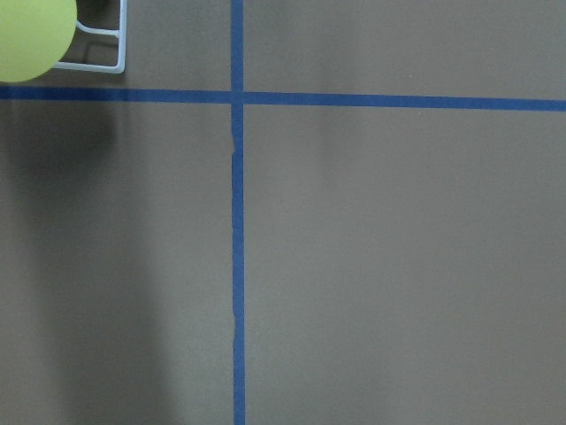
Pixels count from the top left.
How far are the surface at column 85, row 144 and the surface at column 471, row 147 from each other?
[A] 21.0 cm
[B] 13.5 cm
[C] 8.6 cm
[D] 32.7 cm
D
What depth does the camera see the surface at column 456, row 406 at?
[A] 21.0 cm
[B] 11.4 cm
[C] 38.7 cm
C
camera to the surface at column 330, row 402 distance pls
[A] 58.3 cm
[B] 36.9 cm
B
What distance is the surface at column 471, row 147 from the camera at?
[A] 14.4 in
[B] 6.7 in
A
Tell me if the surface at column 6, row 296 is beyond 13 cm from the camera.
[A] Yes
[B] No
A
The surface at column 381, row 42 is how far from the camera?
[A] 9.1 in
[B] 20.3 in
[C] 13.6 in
C
